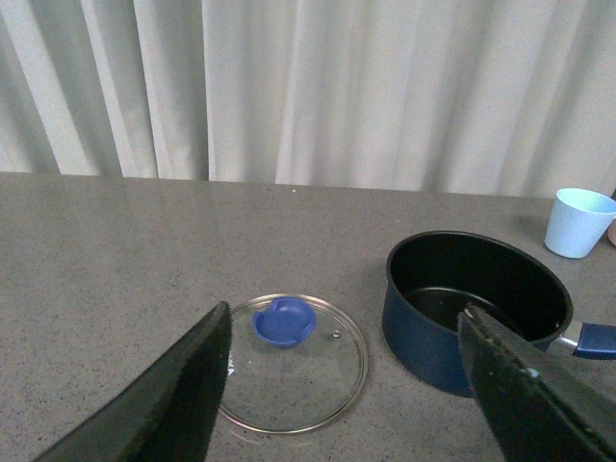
The pot near (414, 333): more than 500 millimetres from the lens or not? Answer: No.
Of the spot at pixel (585, 182) and the lid near (299, 376), which sits deeper in the scene? Answer: The spot at pixel (585, 182).
If I'm looking through this camera, how far away is the spot at pixel (217, 165)? No need to be exact. Answer: 720 millimetres.
How far from the camera would you say the spot at pixel (423, 301) is? No need to be exact. Answer: 458 millimetres.
Does the spot at pixel (336, 33) or the spot at pixel (461, 196) sit farther from the camera? Answer: The spot at pixel (461, 196).
The spot at pixel (170, 143) and the spot at pixel (143, 362): which of them is farther from the lens? Answer: The spot at pixel (170, 143).
How far apart, point to point, are the pot near (414, 333) and the lid near (299, 376)? No need to be exact. Answer: 116 millimetres.
